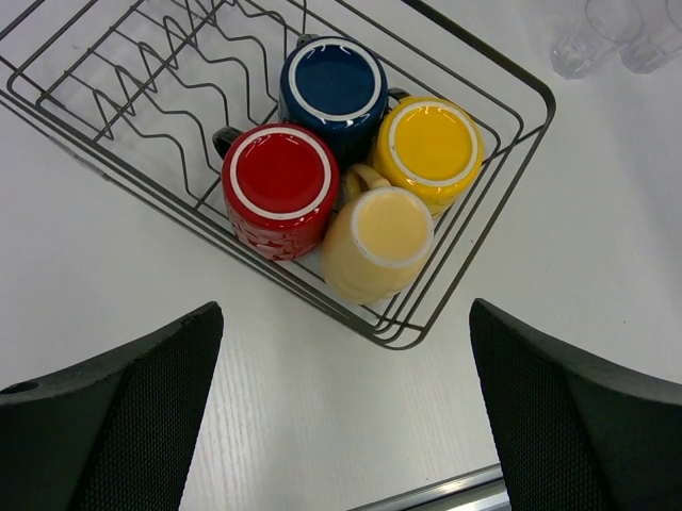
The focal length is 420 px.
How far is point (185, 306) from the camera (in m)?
0.367
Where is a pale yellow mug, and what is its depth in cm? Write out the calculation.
Pixel: (377, 242)
Opposite edges: (331, 224), (427, 258)
Apparent span = sqrt((427 - 331)^2 + (258 - 224)^2) = 102 px
Physical span ≈ 7.1 cm
Distance from the camera = focal length * physical span / apparent span = 420 * 7.1 / 102 = 29.2 cm
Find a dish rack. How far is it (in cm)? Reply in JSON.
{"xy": [129, 84], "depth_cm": 39.0}
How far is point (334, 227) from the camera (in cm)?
29.8
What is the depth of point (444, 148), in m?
0.315
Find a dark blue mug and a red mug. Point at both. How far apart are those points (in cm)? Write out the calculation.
Dark blue mug: at (333, 80), depth ≈ 31.4 cm
Red mug: at (280, 170), depth ≈ 29.1 cm
Difference across the image ≈ 8.2 cm
Depth difference = 31.4 - 29.1 = 2.3 cm
Distance = sqrt(difference across the image^2 + depth difference^2) = sqrt(8.2^2 + 2.3^2) = 8.5 cm
